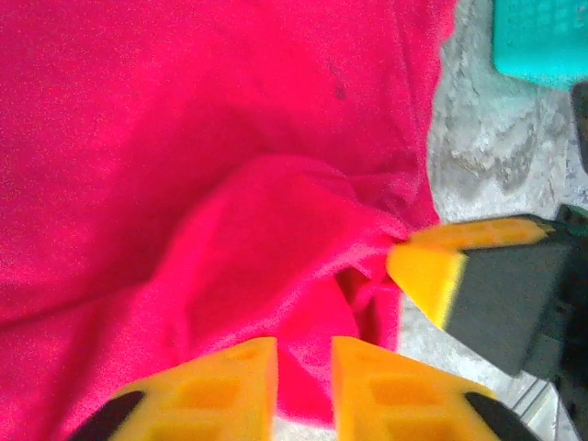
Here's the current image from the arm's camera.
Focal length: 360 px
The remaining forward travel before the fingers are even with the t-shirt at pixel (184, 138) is 9cm.
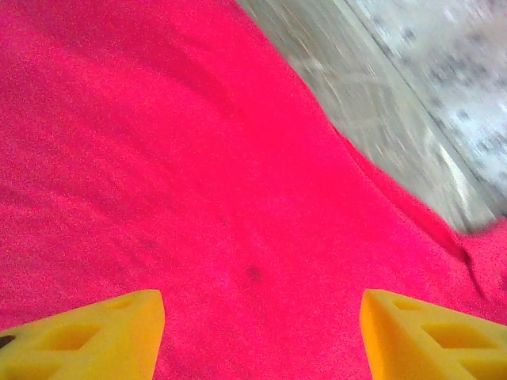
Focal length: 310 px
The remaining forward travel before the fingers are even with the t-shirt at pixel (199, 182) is 11cm.
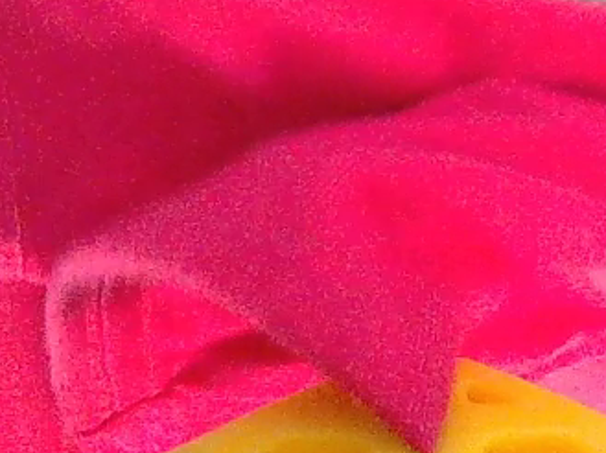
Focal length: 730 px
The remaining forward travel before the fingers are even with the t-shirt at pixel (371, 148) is 3cm.
